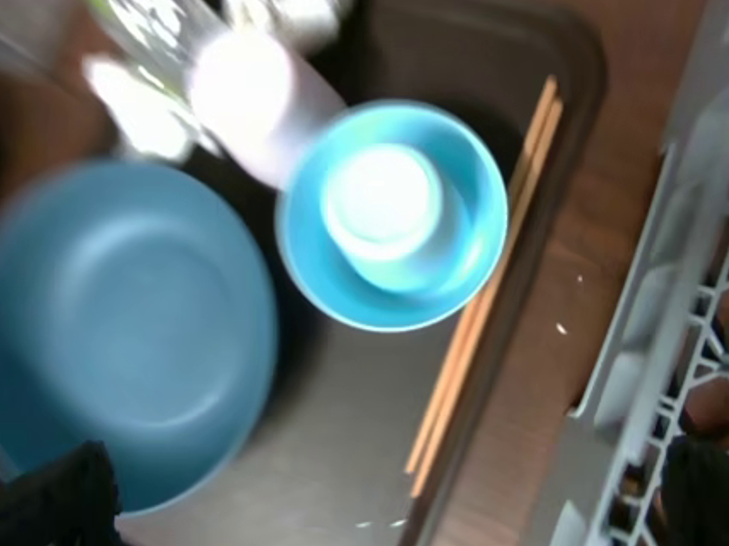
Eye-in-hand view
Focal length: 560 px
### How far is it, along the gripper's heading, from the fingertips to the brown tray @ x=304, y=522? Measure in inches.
6.6in

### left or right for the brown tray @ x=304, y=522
Left

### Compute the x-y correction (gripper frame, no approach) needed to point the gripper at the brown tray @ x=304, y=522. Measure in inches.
Left by 1.7in / down by 7.6in

